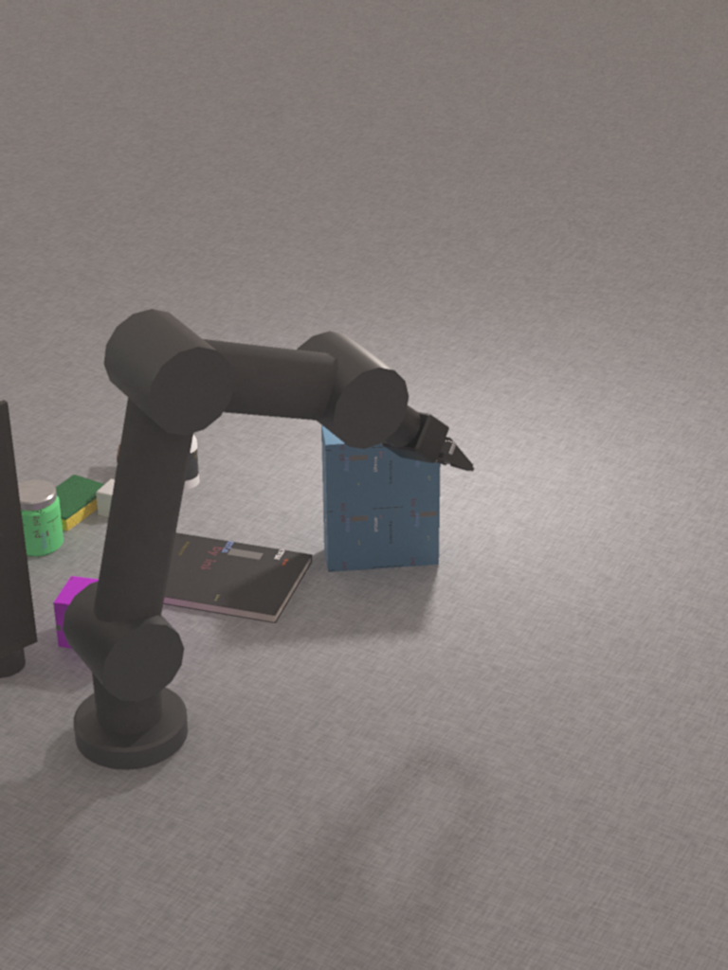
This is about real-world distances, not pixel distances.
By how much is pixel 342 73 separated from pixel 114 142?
28.00 inches

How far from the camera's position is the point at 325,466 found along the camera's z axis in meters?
2.513

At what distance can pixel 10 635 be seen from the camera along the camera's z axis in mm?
2198

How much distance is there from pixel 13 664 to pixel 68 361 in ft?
3.017

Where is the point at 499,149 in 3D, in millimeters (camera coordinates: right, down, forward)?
(305, -760, 4076)

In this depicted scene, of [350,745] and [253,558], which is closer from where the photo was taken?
[350,745]

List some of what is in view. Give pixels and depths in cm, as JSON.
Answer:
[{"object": "book", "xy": [233, 577], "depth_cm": 256.9}]

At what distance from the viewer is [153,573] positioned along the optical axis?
213.6 centimetres

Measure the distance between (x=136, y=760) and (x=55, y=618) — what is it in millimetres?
295

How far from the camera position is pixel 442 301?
11.105 feet

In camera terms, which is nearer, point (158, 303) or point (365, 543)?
point (365, 543)

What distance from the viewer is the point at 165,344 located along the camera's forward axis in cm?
201.5

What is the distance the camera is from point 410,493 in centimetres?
254.8

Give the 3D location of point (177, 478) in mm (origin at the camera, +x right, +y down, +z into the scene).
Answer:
(-217, -7, 2096)

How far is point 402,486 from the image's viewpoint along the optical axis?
100.04 inches

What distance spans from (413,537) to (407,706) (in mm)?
331

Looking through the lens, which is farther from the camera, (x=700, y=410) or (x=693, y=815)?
(x=700, y=410)

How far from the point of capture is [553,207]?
377.5cm
